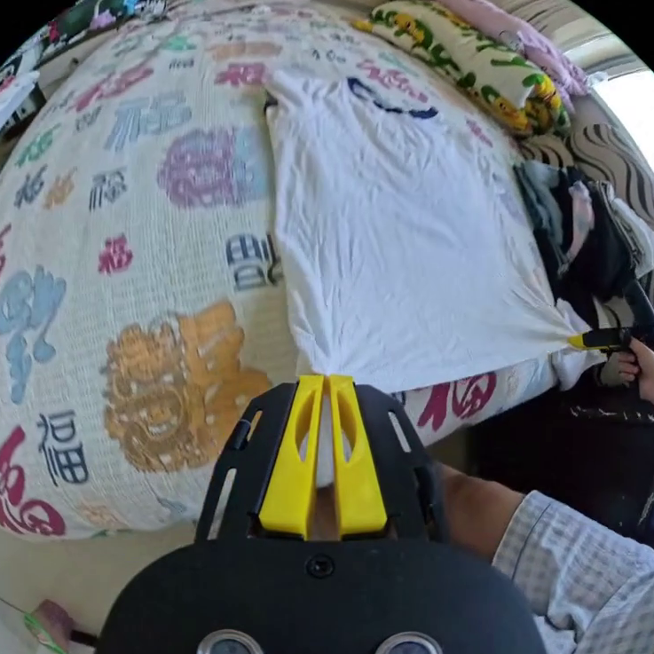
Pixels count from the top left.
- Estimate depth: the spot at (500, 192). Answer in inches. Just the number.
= 19.7
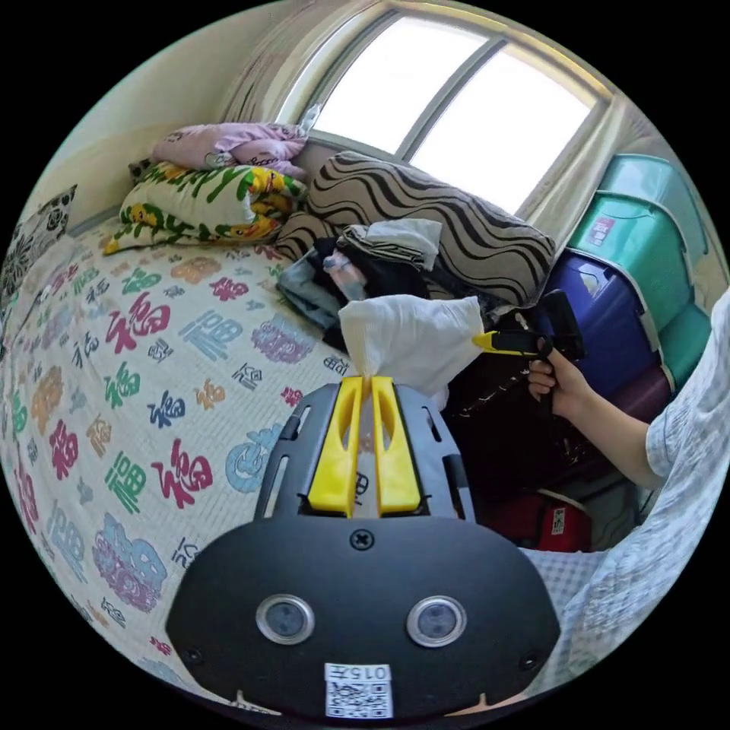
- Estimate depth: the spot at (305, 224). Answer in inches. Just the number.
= 29.4
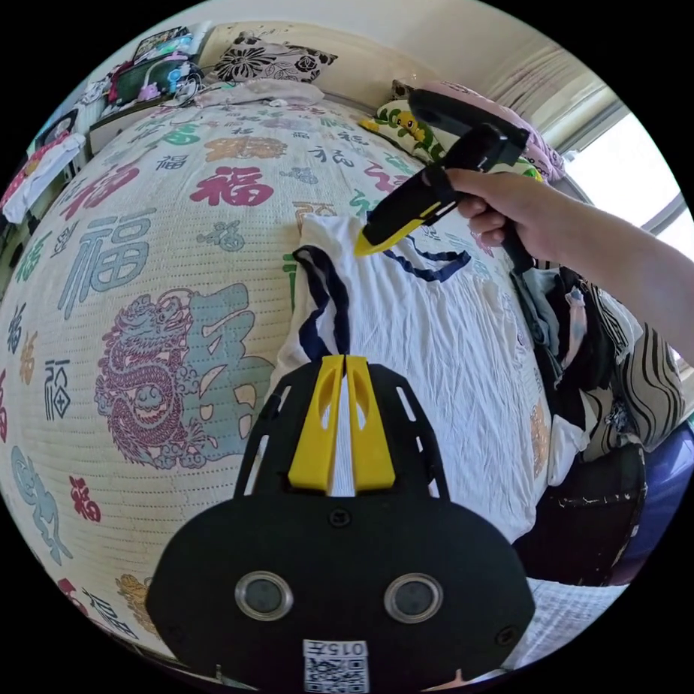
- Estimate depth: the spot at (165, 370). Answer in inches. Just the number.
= 5.5
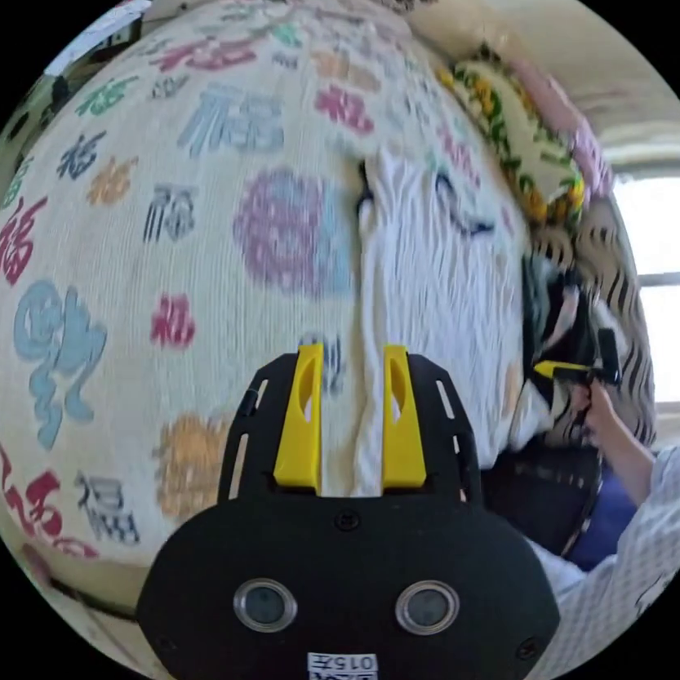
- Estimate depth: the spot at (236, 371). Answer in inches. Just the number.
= 8.5
